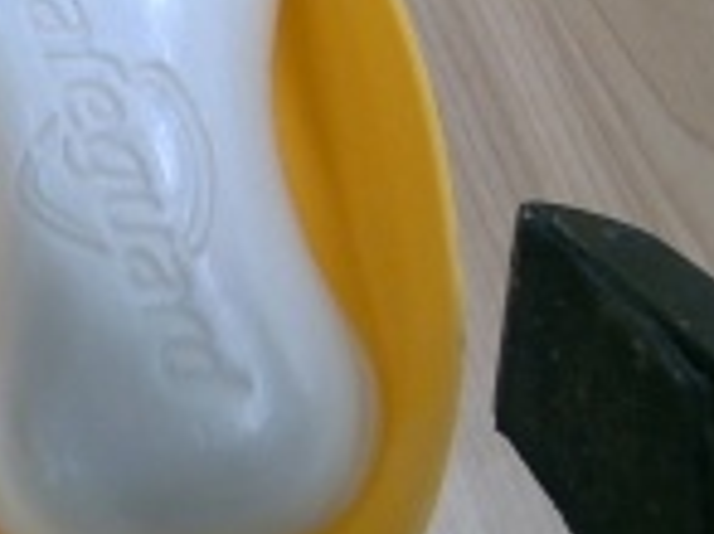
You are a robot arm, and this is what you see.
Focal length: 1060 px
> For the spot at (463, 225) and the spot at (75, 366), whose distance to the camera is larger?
The spot at (463, 225)
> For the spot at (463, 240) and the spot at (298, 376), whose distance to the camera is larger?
The spot at (463, 240)
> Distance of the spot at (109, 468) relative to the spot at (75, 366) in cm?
Approximately 1.2 cm
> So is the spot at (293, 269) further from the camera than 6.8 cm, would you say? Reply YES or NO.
YES
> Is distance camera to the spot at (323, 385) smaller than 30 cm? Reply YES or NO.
YES
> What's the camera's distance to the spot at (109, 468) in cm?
Approximately 11.6 cm
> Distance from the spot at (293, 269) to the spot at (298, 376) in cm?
Approximately 1.2 cm
